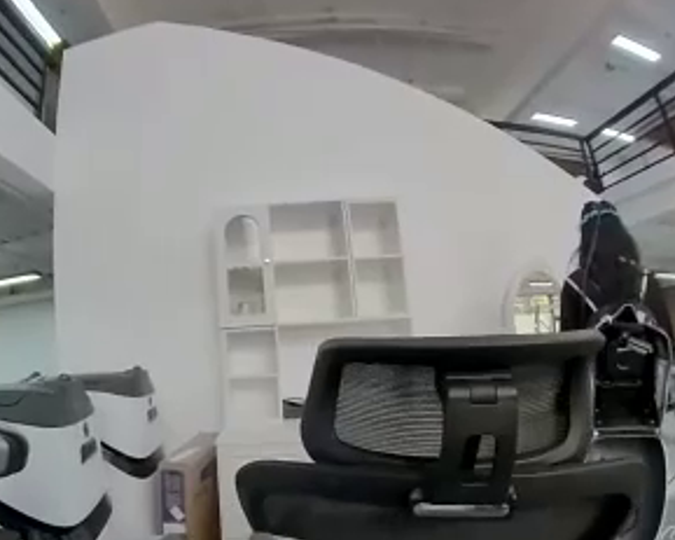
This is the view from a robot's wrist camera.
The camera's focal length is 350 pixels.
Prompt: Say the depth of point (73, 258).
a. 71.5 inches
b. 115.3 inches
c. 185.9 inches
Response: a

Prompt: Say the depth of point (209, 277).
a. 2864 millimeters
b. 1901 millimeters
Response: b

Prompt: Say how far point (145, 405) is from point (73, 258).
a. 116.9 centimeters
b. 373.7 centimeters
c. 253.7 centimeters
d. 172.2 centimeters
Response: a

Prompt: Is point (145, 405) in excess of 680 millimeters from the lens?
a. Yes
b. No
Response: a

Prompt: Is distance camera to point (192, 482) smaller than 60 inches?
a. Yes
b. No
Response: a

